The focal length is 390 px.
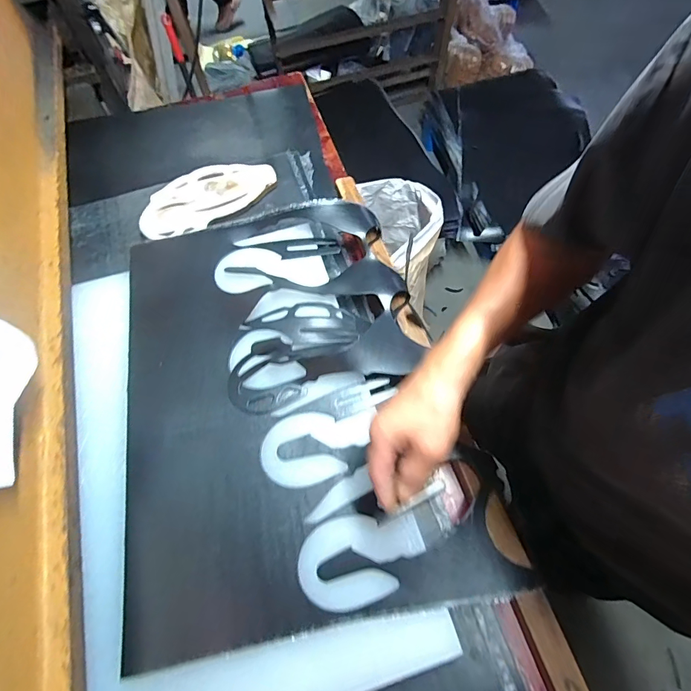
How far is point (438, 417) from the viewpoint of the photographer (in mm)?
348

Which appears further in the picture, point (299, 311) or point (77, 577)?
point (299, 311)

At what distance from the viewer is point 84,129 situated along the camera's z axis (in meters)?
0.811

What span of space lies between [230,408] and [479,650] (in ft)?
1.305

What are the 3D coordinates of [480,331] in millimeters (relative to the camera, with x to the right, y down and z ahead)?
(124, -12, 361)

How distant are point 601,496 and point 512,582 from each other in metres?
0.177

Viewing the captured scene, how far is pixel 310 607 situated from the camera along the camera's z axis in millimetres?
423

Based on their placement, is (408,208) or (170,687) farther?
(408,208)

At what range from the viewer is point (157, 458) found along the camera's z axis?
0.491 m

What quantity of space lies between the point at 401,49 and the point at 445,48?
0.729ft

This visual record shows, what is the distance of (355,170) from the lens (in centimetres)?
164.7

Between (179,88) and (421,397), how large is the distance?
2097 millimetres

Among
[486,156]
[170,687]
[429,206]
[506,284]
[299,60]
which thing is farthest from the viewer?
[299,60]

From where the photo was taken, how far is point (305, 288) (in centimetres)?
58.3

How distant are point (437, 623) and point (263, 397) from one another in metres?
0.322

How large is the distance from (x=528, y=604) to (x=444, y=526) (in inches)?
4.43

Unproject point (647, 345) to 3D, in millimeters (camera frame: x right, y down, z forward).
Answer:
(173, 0, 225)

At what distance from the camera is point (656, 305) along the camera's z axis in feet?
0.699

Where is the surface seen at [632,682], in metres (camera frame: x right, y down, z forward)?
(0.793, 0.930, 1.087)

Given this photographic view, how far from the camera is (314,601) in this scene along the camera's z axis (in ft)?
1.397

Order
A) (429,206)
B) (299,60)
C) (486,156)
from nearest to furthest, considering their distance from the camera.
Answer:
(429,206), (486,156), (299,60)

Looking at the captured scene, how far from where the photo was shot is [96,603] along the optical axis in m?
0.402

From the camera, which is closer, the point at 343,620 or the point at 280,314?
the point at 343,620
